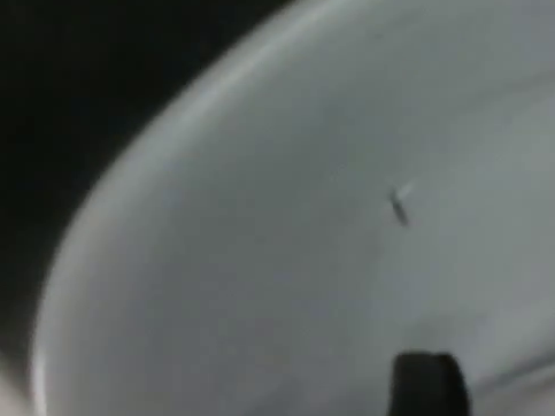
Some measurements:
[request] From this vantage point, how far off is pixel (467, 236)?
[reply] I'd say 130 mm.
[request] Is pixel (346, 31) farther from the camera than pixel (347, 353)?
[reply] no
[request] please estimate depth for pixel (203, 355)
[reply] Roughly 128 mm.
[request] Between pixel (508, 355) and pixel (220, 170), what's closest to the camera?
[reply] The closer one is pixel (220, 170).
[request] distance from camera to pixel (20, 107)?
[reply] Estimated at 141 mm.
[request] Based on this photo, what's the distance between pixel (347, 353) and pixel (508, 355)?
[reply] Looks like 21 mm.
